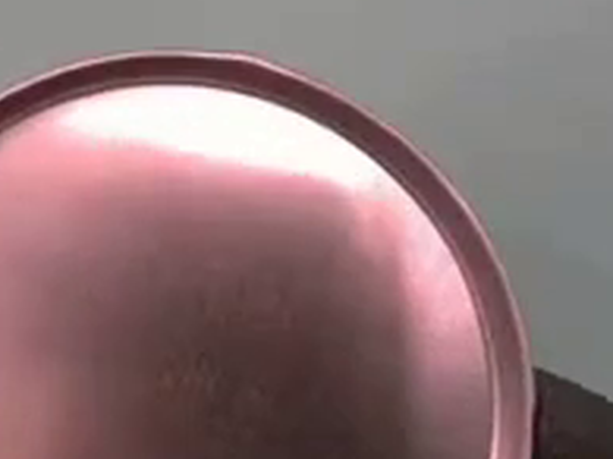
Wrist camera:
Q1. Measure the surface at (350,231) to the surface at (1,441), straight line. Reply in plain English.
A1. 3.7 cm

Q2. Tell which is farther away: the surface at (523,275) or the surface at (1,441). Reply in plain English.
A2. Probably the surface at (523,275).

Q3. Under 40 cm from the camera, the surface at (532,297)? Reply YES or NO.
A3. YES

Q4. Is the gap between the camera and the surface at (441,290) smaller than 14 cm? Reply YES or NO.
A4. YES

Q5. How far does the surface at (554,158) lie from the point of view of this shot? Reply in plain English.
A5. That's 20.2 cm.

Q6. Let me know the depth of the surface at (359,262). Reply in plain English.
A6. 9.5 cm or so.

Q7. How much distance separates the camera from the surface at (350,231)? Reply in plain English.
A7. Looks like 9.5 cm.

